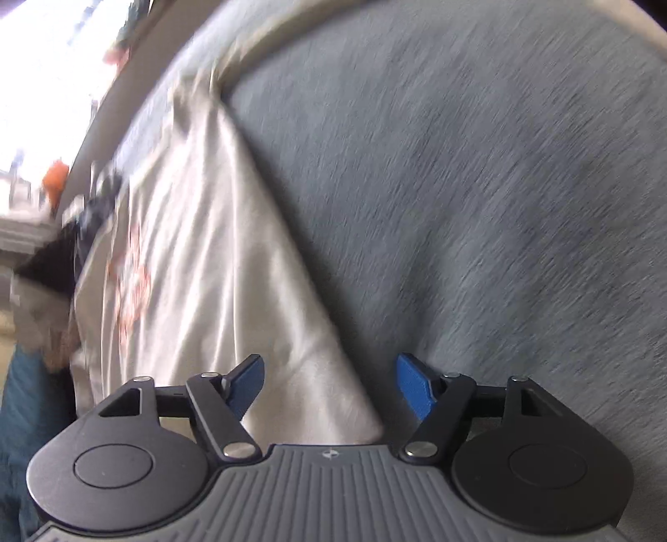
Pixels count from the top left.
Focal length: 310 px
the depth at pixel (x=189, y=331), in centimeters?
~24.7 cm
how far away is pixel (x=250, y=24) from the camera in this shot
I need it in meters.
~0.331 m
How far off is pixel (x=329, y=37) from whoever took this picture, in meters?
~0.219 m
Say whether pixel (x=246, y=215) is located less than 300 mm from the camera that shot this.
Yes
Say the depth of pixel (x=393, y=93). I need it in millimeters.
~170 mm
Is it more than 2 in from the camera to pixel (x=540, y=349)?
Yes
